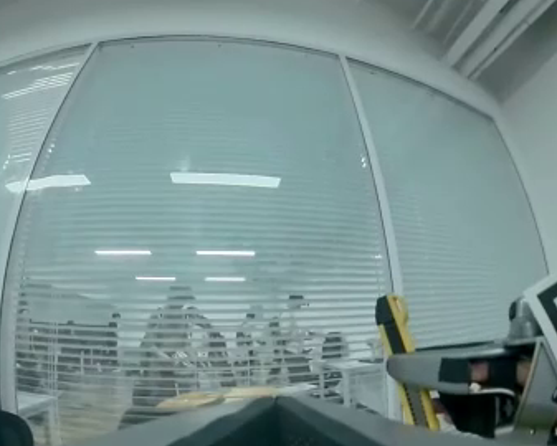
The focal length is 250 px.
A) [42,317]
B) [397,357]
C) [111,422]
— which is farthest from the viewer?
[42,317]

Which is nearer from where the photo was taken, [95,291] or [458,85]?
[95,291]

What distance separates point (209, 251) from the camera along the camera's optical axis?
600 mm

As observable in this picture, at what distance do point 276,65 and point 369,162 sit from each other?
0.544 metres

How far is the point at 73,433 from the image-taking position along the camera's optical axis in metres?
0.348

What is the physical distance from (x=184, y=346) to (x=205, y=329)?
0.208 feet

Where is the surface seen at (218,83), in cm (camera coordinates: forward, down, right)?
(85.3, -50.3, -20.5)

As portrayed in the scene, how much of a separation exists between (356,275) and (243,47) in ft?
3.300

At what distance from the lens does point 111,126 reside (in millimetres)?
699

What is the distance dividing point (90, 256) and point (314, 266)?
1.891 ft

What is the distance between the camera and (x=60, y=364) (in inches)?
16.19

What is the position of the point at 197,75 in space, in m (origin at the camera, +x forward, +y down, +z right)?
(0.855, -0.547, -0.285)

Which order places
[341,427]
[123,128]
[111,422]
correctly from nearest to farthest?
[341,427], [111,422], [123,128]

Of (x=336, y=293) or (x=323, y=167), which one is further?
(x=323, y=167)

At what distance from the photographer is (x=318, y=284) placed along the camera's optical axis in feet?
2.033

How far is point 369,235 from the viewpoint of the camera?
0.709 meters

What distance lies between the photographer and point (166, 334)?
19.72 inches

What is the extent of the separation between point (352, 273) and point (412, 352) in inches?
19.05

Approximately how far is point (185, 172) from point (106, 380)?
0.570 meters

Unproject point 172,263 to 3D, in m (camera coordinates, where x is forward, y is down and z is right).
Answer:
(0.570, 0.092, -0.256)

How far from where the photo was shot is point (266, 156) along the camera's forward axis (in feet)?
2.470

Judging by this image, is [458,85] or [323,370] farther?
[458,85]

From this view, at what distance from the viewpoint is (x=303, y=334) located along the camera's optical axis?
56.3 cm
